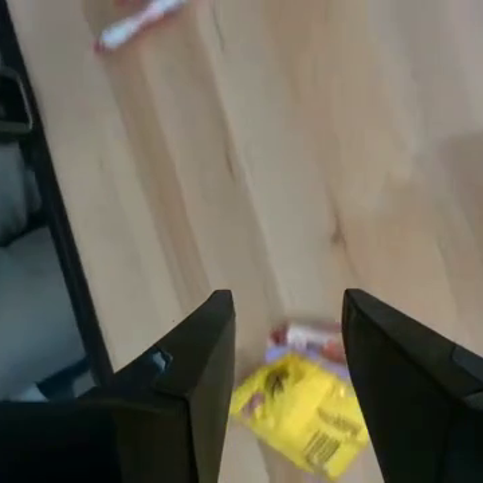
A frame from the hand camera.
In the image seen by the wrist camera, must the arm shift upward or downward to aim at the small red-and-white candy near column 307, row 334? Reply in plain English.
Down, in its own frame.
In the image seen by the wrist camera, must the arm shift upward or downward to aim at the yellow packet near column 302, row 411? Reply in plain English.
Down, in its own frame.
Could you estimate how far the small red-and-white candy near column 307, row 334 is from the camera (inches)? Reply in plain English.
About 9.5 in.
